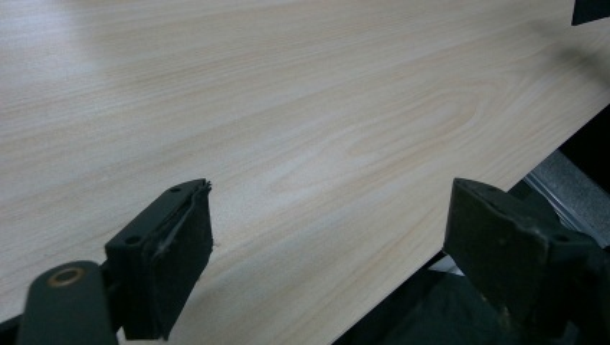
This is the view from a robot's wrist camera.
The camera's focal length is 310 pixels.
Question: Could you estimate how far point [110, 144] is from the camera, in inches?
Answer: The depth is 5.4 inches.

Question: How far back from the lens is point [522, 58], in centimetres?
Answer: 30.8 centimetres from the camera.

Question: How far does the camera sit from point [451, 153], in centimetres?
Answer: Estimated at 20.1 centimetres.

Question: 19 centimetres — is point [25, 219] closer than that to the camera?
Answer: Yes

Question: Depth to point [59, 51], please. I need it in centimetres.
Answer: I'd estimate 15.5 centimetres.

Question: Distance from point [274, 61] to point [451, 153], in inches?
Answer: Best guess: 5.0 inches.

